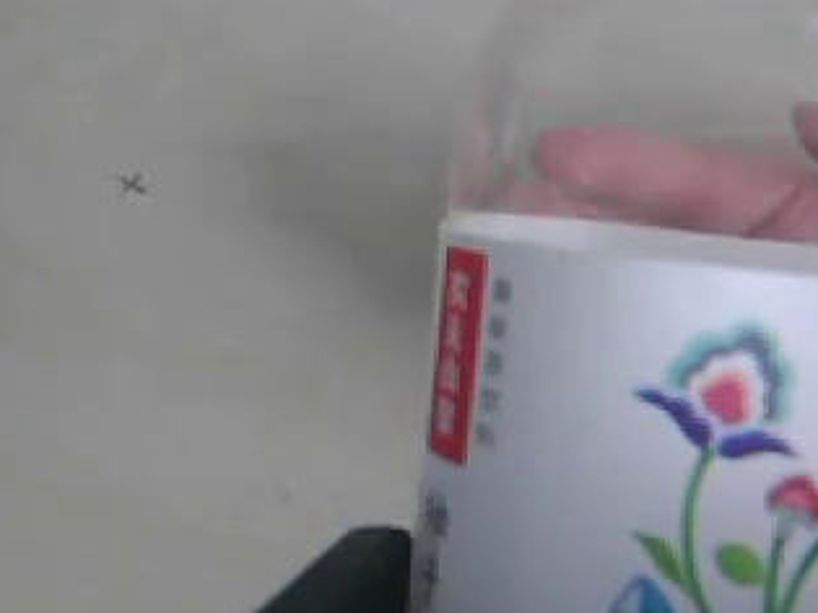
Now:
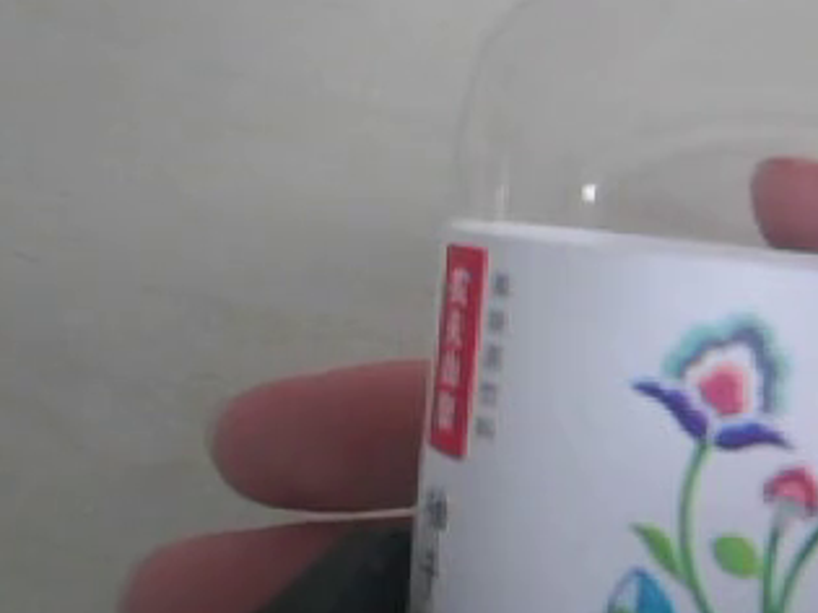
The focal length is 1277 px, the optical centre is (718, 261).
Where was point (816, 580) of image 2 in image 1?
moved
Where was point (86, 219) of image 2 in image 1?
[394, 51]
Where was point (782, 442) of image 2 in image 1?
moved
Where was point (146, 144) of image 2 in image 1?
[437, 11]
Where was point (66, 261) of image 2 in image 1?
[379, 75]
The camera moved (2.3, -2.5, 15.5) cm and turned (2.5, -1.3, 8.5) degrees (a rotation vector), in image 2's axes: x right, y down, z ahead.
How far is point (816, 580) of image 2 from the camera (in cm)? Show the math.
Same point in image 1: it moved, so can't triangulate
Depth ≈ 8.4 cm
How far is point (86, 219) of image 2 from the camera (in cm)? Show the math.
Same point in image 1: (394, 51)
Lens distortion: small
Corrected for the turn = (394, 51) rotated by (-2.5, 1.3, -8.5) degrees = (403, 156)
Parallax in x = 403 − 86 = 317 px
Pixels from centre = 403 − 718 = -315 px
Depth = (focal length × move right − pixels from centre × move ahead) ÷ parallax = (1277 × 2.3 − (-315) × 15.5) ÷ 317 = (2937.1 − (-4882.5)) ÷ 317 = 7819.6 ÷ 317 = 24.7 cm
